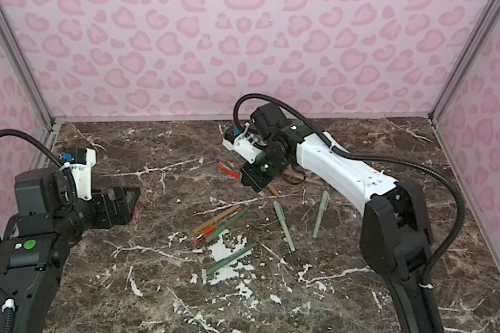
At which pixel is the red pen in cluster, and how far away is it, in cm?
(199, 238), 97.0 cm
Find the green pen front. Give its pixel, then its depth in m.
(252, 246), 0.960 m
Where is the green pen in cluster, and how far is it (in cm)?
(226, 224), 99.5 cm
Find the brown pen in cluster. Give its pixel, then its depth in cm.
(237, 208), 102.6 cm
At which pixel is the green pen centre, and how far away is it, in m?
(278, 207), 1.022 m
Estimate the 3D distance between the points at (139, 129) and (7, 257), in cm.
70.9
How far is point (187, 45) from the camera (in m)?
1.08
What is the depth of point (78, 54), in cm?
110.3
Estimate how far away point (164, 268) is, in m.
0.93
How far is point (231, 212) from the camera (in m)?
1.02
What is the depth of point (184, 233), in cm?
98.7
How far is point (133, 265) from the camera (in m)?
0.94
